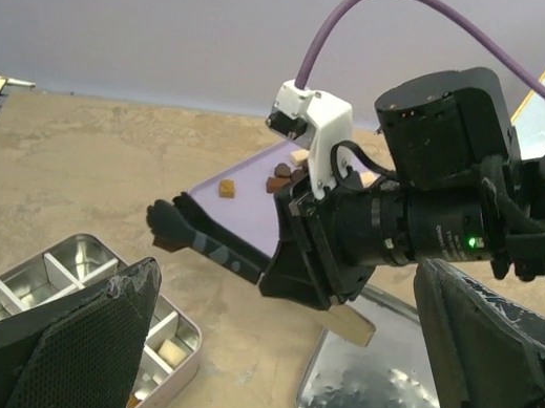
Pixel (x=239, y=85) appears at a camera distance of 76 centimeters.
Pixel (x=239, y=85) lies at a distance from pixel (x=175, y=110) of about 11 centimeters.
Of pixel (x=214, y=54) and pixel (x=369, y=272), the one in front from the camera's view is pixel (x=369, y=272).
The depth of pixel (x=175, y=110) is 75 centimeters.
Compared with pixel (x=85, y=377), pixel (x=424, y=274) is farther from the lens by 3 centimeters.
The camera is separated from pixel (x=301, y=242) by 32 centimeters.
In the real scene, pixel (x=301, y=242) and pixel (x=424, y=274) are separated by 19 centimeters, point to point.
